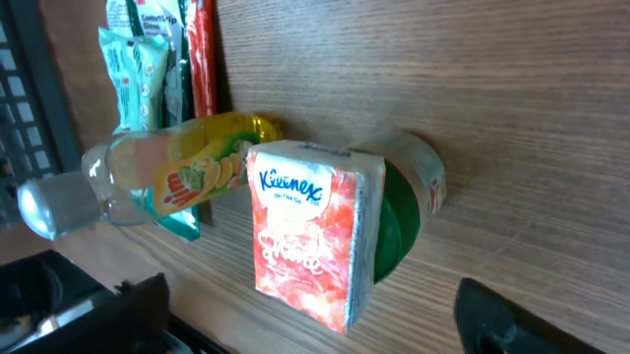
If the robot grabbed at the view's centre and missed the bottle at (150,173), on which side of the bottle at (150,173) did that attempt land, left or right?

right

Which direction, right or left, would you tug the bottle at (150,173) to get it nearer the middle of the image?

right

